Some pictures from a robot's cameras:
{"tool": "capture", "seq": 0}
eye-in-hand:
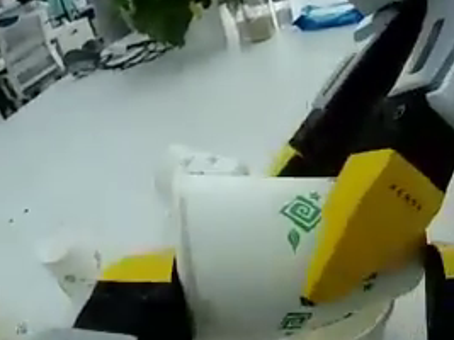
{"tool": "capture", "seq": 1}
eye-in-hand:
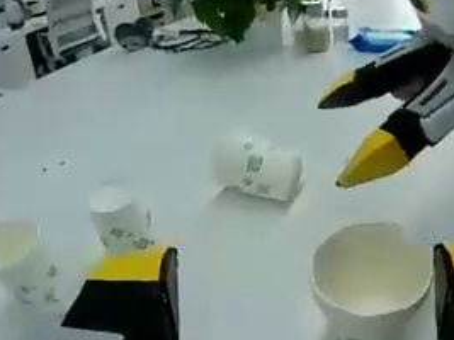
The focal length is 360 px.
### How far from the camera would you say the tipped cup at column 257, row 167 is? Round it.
Somewhere near 39 centimeters.

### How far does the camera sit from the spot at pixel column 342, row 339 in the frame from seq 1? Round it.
Its depth is about 21 centimeters.

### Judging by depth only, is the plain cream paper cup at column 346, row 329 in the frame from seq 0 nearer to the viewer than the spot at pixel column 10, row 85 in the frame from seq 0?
yes

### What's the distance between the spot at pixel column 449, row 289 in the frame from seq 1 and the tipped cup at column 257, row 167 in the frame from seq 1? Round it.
They're about 31 centimeters apart.

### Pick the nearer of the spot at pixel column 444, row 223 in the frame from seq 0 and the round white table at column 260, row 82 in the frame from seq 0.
Closer: the spot at pixel column 444, row 223 in the frame from seq 0

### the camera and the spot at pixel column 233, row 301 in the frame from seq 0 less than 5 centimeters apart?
no

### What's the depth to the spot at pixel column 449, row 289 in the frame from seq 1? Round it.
Roughly 8 centimeters from the viewpoint.

